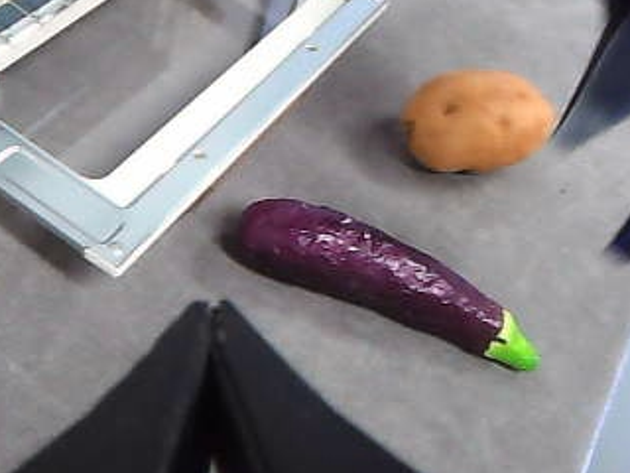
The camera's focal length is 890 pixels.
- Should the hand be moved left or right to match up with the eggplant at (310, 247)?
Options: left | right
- right
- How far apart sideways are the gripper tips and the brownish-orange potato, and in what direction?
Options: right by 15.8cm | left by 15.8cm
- right by 15.8cm
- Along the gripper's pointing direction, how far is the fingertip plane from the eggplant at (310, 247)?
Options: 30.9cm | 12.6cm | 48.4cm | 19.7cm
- 30.9cm
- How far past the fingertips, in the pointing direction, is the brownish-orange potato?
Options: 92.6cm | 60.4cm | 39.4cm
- 39.4cm
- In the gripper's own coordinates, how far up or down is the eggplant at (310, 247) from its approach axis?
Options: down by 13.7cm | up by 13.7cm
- down by 13.7cm
